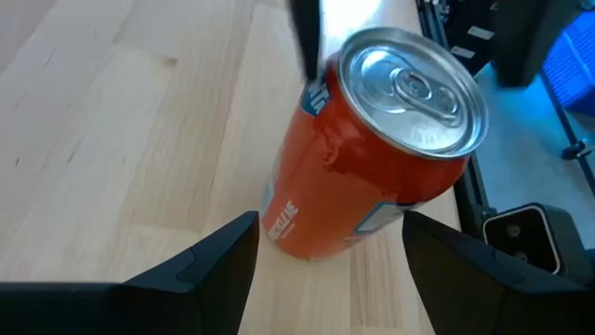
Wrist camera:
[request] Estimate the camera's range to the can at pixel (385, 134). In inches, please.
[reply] About 3.4 in.
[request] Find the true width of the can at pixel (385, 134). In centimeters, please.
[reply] It measures about 5.5 cm.
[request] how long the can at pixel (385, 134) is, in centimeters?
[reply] close to 12.3 cm
